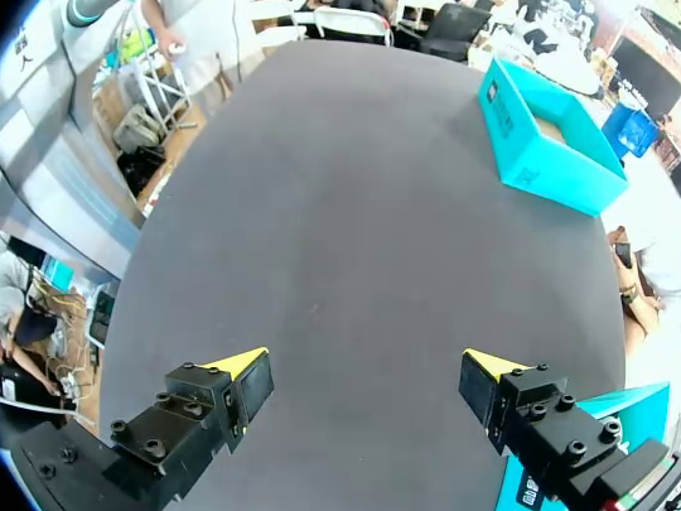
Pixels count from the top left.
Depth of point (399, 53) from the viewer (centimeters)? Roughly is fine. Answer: 67 centimeters.
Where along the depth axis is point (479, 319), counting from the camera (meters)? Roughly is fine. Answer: 0.33 meters.
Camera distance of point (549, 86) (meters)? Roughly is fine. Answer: 0.45 meters.
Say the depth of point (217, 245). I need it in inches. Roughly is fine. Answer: 15 inches.
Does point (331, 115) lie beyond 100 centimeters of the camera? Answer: No.
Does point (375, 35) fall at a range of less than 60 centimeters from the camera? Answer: No.
